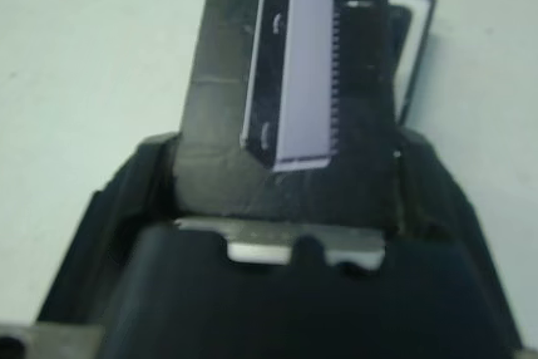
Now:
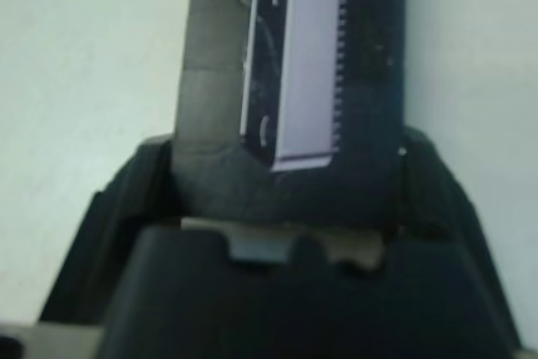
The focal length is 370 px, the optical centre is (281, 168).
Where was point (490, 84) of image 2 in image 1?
[487, 128]
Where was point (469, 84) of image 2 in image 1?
[473, 125]
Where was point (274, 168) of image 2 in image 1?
moved
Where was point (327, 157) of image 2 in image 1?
moved
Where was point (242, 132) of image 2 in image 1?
moved
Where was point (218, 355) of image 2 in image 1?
on the gripper
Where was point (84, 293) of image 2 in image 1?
on the gripper
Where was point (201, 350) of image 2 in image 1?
on the gripper
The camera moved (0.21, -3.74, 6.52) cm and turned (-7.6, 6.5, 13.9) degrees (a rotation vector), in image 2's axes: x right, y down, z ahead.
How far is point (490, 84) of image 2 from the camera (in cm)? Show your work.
In image 1: (487, 128)
Lens distortion: small
Without the rotation = (487, 128) rotated by (7.6, -6.5, -13.9) degrees = (420, 38)
Disparity in x = 420 - 490 = -70 px
Pixels from centre = 420 - 281 = 139 px
Depth = (focal length × move right - pixels from centre × move ahead) / disparity = (370 × 0.21 - 139 × 6.52) / (-70) = (77.7 - 906.28) / (-70) = -828.58 / (-70) = 11.8 cm
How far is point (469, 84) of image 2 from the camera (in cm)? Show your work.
In image 1: (473, 125)
Lens distortion: small
Without the rotation = (473, 125) rotated by (7.6, -6.5, -13.9) degrees = (407, 38)
Disparity in x = 407 - 469 = -62 px
Pixels from centre = 407 - 281 = 126 px
Depth = (focal length × move right - pixels from centre × move ahead) / disparity = (370 × 0.21 - 126 × 6.52) / (-62) = (77.7 - 821.52) / (-62) = -743.82 / (-62) = 12.0 cm
